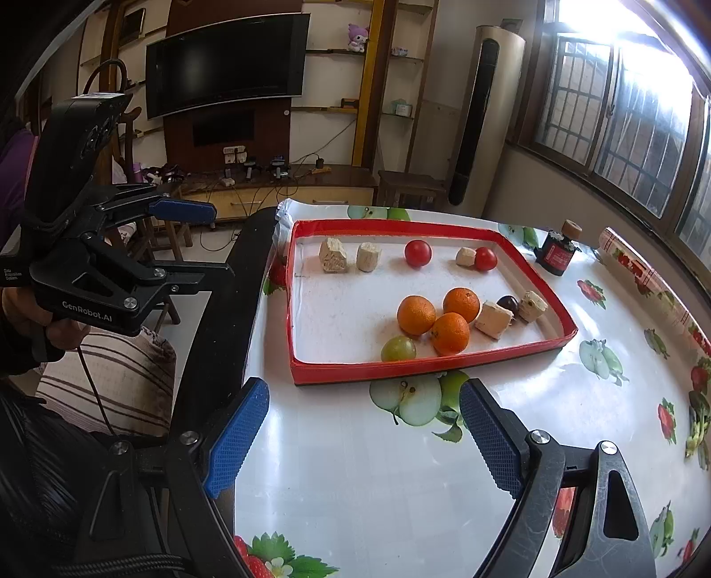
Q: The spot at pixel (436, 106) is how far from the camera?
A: 1650 mm
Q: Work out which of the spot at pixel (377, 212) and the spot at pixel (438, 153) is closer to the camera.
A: The spot at pixel (377, 212)
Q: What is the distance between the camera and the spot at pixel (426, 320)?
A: 226 mm
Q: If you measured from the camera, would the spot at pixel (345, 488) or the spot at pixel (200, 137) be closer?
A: The spot at pixel (345, 488)
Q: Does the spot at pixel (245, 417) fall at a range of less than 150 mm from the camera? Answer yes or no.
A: Yes
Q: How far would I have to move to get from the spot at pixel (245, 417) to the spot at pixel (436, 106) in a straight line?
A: 2313 mm
